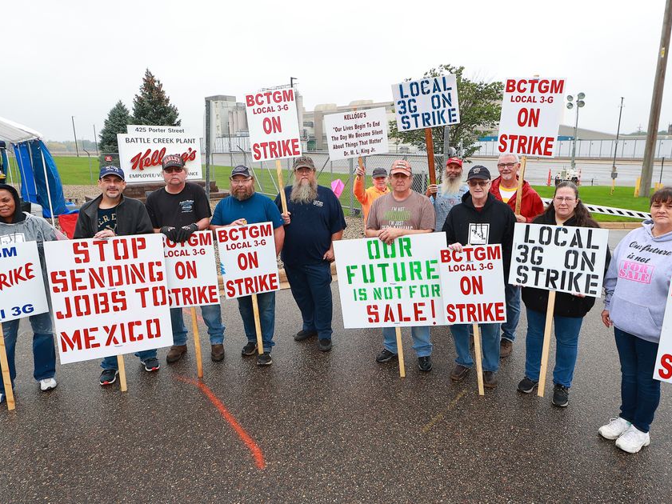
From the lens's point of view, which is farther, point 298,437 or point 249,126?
point 249,126

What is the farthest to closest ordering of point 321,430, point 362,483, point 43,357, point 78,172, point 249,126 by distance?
point 78,172 > point 249,126 > point 43,357 > point 321,430 > point 362,483

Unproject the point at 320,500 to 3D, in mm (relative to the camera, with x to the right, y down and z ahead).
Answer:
(-97, 1583, 3040)

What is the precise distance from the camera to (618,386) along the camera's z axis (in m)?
4.43

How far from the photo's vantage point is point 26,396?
4425 millimetres

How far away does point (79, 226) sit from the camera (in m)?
4.54

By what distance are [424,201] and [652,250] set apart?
2058 mm

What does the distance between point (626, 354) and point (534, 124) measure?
263 cm

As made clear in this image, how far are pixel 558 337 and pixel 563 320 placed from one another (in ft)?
0.54

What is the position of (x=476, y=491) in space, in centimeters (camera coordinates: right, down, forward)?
(92, 157, 309)

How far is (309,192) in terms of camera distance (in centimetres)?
522

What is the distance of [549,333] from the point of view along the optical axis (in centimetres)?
406

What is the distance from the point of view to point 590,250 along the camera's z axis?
3.83 meters

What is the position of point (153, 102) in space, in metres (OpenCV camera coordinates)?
(-10.18, -8.38, 26.91)

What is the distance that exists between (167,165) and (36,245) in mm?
1358

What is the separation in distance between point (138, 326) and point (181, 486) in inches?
69.3

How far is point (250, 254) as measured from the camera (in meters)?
4.97

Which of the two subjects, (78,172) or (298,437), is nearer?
(298,437)

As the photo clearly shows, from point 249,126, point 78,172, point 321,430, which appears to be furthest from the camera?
point 78,172

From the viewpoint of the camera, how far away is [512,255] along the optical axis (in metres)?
4.20

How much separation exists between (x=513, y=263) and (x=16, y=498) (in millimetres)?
4075

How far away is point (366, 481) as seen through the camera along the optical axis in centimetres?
321

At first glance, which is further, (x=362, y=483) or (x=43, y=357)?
(x=43, y=357)
